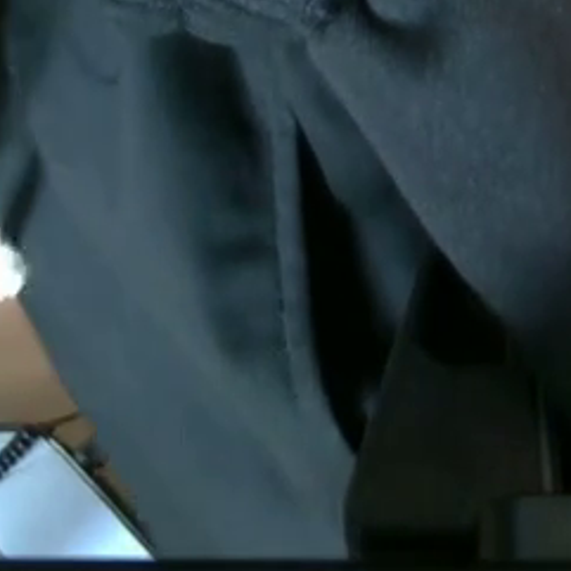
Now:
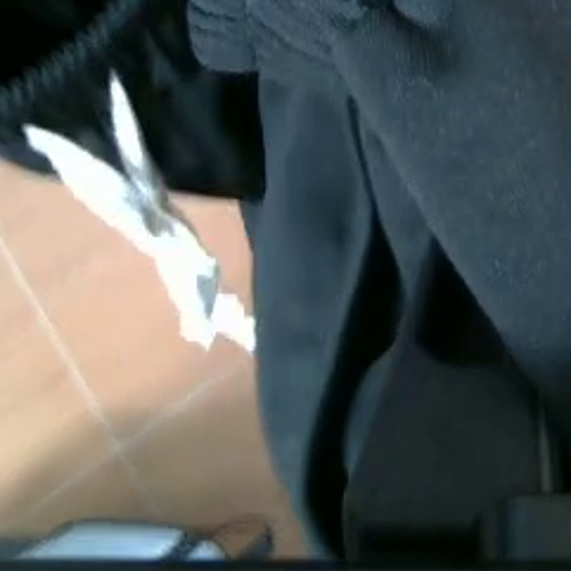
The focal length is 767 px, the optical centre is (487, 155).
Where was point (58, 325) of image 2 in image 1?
out of view
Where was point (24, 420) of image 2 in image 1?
out of view
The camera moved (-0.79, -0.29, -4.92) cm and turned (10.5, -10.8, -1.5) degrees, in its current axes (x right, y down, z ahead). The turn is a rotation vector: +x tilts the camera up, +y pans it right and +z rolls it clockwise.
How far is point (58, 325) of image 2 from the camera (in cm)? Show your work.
Match in image 1: out of view, so can't triangulate
Depth: about 115.7 cm
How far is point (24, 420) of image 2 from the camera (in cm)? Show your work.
Match in image 1: out of view, so can't triangulate
Depth: about 109.3 cm
